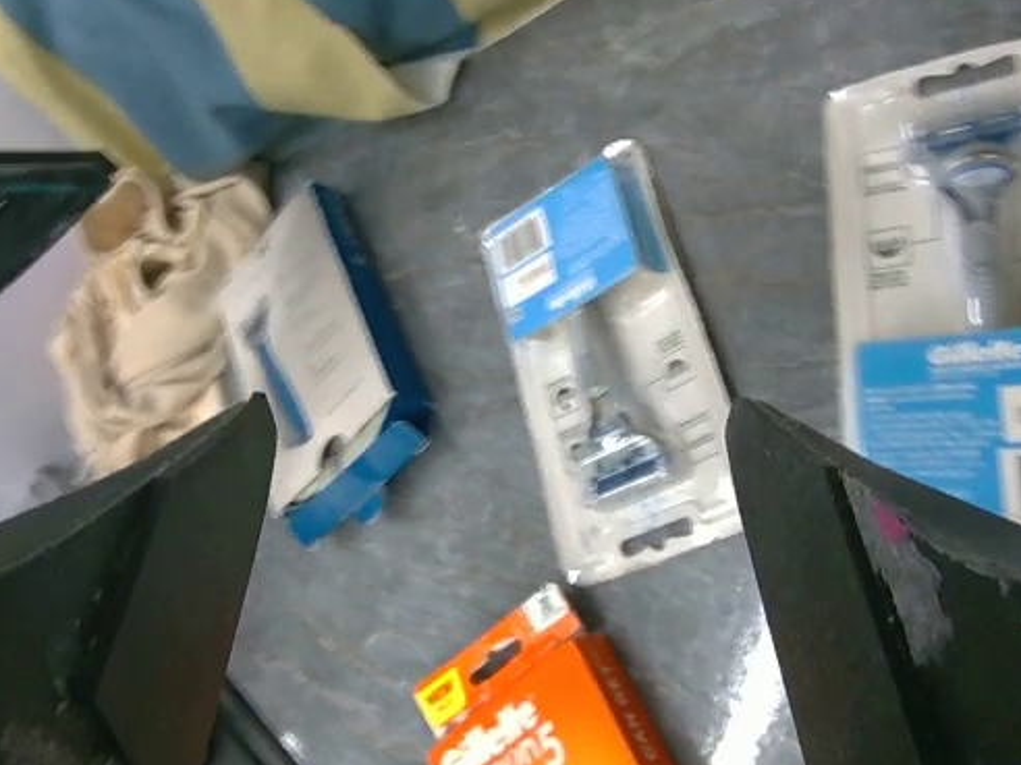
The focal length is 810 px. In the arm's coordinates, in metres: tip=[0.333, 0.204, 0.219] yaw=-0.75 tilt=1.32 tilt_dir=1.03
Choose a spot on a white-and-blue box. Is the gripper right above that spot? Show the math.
White-and-blue box: at (1019, 421)
Where the gripper would land: (858, 519)
Error right in the image: about 0.062 m
Error up in the image: about 0.023 m
Image right, in the arm's axes = (cos(yaw), sin(yaw)) = (cos(-0.75), sin(-0.75)) = (0.732, -0.682)
Image up, in the arm's axes = (-sin(yaw), cos(yaw)) = (0.682, 0.732)
Move = error right * image right + error up * image up = 0.062 * (0.732, -0.682) + 0.023 * (0.682, 0.732) = (0.061, -0.025) m
Goal = tip + move = (0.333, 0.204) + (0.061, -0.025) = (0.394, 0.179) m
Length of the move = sqrt(0.061^2 + (-0.025)^2) = 0.066 m
Lined up (within 0.02 m)? 0.066 >= 0.02, so no
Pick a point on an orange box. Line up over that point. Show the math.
Orange box: at (536, 716)
Where the gripper would land: (858, 519)
Error right in the image: about -0.138 m
Error up in the image: about -0.071 m
Image right, in the arm's axes = (cos(yaw), sin(yaw)) = (cos(-0.75), sin(-0.75)) = (0.732, -0.682)
Image up, in the arm's axes = (-sin(yaw), cos(yaw)) = (0.682, 0.732)
Move = error right * image right + error up * image up = -0.138 * (0.732, -0.682) + (-0.071) * (0.682, 0.732) = (-0.149, 0.042) m
Goal = tip + move = (0.333, 0.204) + (-0.149, 0.042) = (0.184, 0.246) m
Length of the move = sqrt((-0.149)^2 + 0.042^2) = 0.155 m
Lined up before the move (within 0.02 m)? 0.155 >= 0.02, so no
